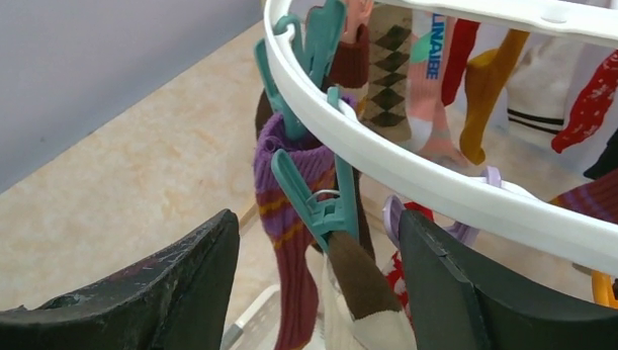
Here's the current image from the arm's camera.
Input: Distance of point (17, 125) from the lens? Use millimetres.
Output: Around 685 millimetres.
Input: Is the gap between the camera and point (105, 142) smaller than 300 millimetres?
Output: no
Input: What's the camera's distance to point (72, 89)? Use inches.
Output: Around 28.3 inches.
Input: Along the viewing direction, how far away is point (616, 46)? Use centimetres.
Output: Around 18.7 centimetres.
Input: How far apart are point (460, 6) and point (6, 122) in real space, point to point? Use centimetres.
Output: Around 70.4 centimetres, point to point.
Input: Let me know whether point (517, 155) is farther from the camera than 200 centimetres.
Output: no
